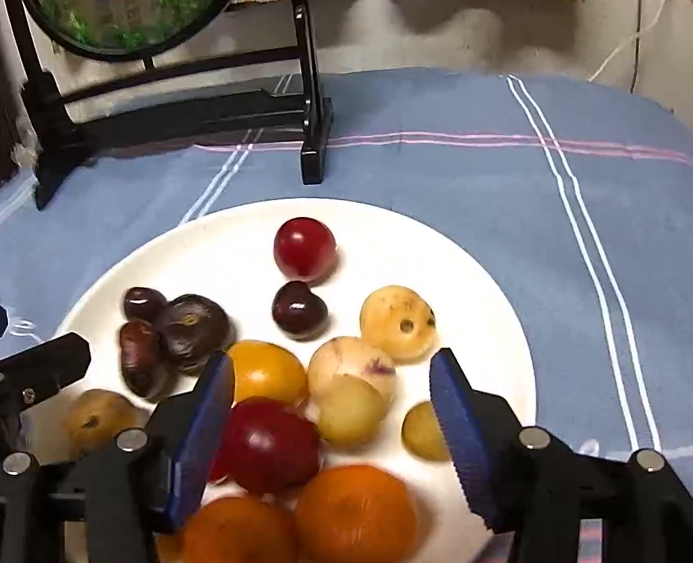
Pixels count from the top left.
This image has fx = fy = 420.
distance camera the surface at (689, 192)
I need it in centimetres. 26.8
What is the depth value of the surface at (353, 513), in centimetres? 12.7
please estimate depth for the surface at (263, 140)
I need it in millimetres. 426
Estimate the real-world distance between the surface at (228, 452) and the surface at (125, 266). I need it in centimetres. 15.8
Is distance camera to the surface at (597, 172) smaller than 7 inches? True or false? False.
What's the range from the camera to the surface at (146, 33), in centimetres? 33.0
